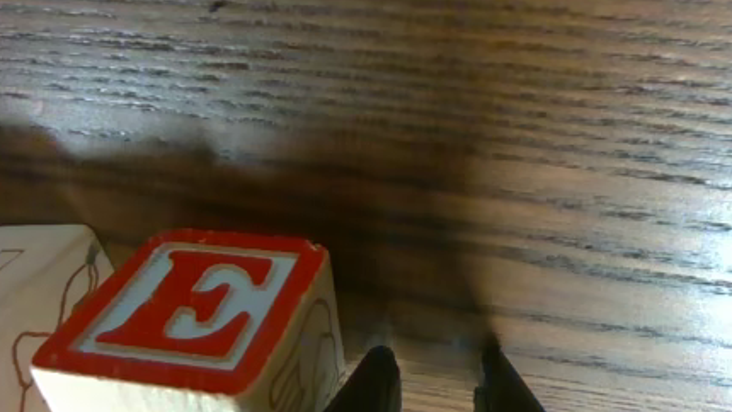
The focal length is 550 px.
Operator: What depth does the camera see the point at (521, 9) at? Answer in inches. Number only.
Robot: 2.5
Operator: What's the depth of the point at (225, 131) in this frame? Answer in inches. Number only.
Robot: 3.3
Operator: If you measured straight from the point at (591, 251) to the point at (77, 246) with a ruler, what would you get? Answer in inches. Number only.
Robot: 3.3
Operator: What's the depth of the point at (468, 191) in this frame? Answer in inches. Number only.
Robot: 3.1
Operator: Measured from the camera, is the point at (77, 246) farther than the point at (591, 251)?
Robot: Yes
